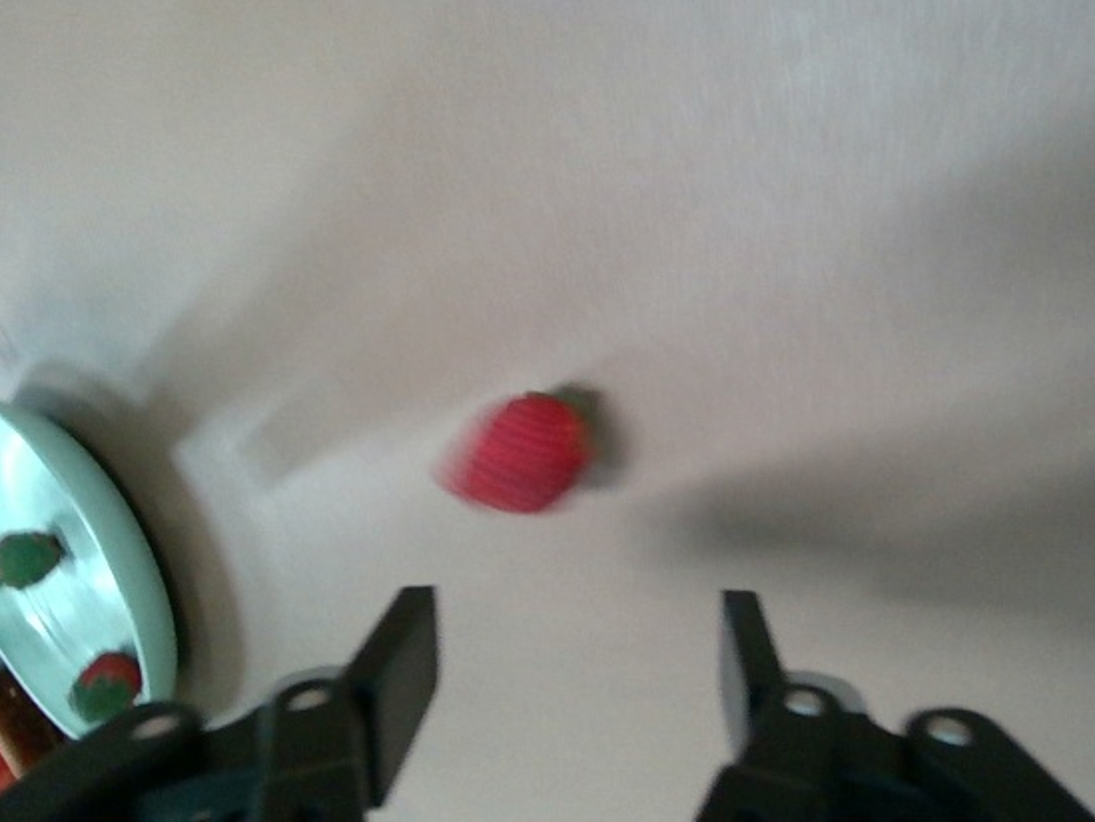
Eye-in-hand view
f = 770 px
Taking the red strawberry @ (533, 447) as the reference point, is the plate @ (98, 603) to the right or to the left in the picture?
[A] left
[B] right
[A] left
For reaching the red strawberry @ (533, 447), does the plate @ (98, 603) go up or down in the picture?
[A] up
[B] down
[A] up
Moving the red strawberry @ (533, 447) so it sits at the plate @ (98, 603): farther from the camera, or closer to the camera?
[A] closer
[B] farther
[B] farther
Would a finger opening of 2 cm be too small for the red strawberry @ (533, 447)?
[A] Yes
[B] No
[A] Yes
